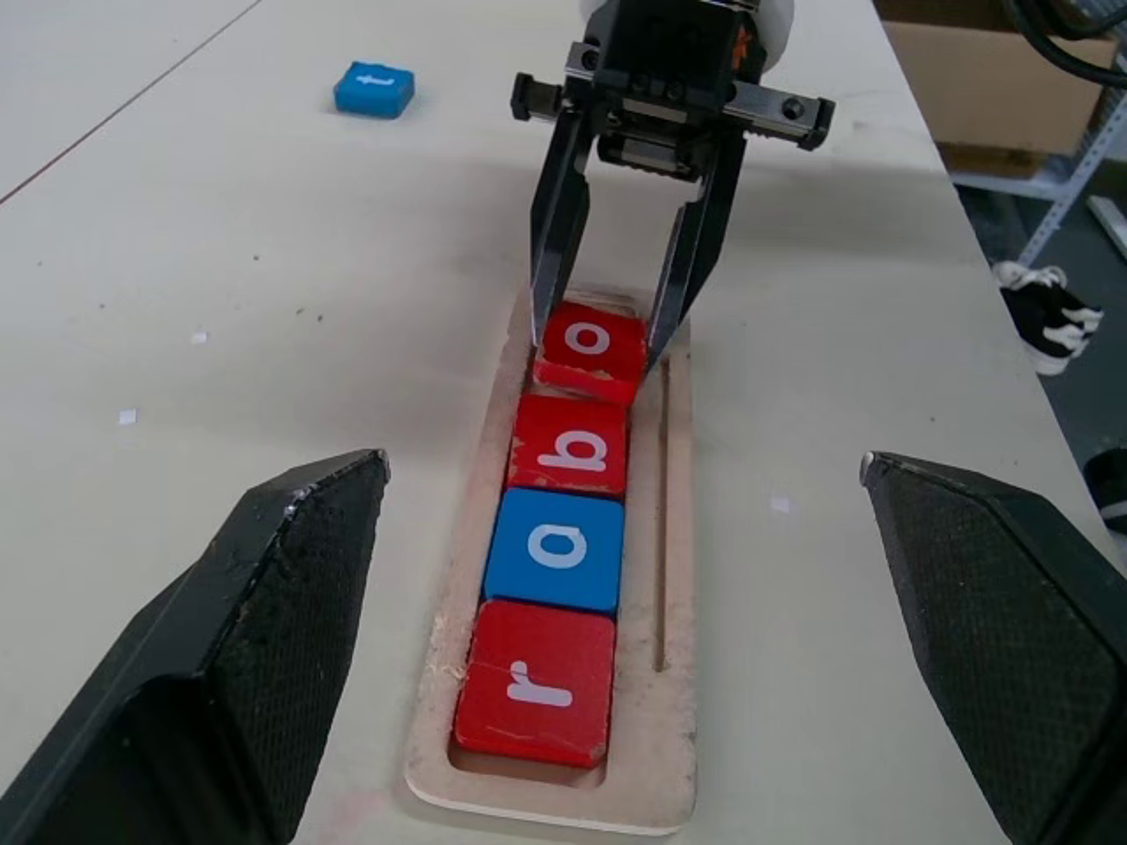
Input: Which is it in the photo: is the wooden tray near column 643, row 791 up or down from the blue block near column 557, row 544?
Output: Down.
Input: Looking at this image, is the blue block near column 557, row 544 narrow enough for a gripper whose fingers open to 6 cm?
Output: Yes.
